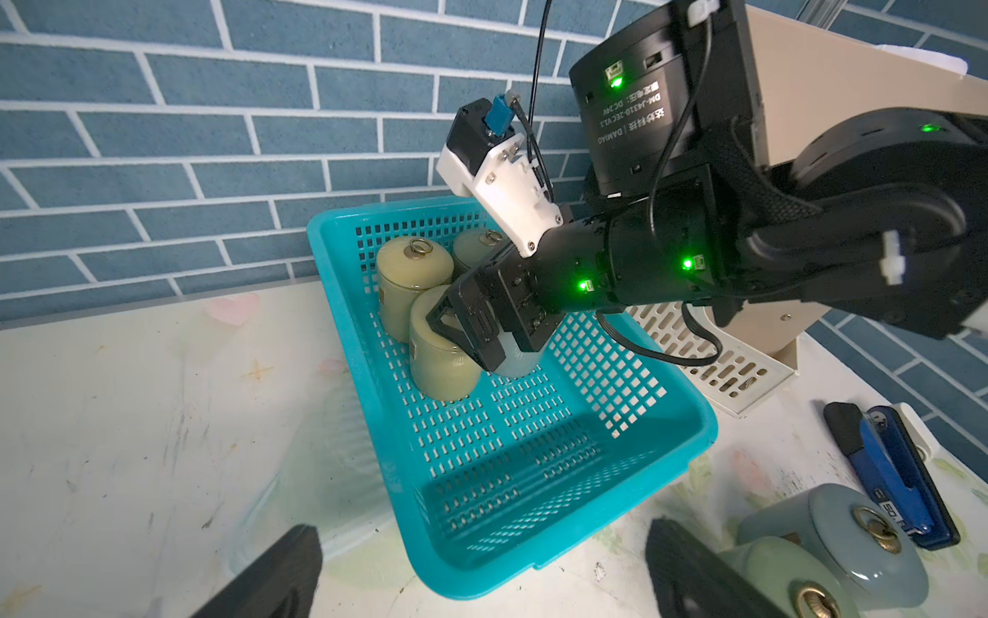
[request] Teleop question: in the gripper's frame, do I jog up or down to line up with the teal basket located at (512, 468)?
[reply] It's down.
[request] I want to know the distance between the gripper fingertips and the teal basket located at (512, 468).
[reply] I'd put it at 255 mm.
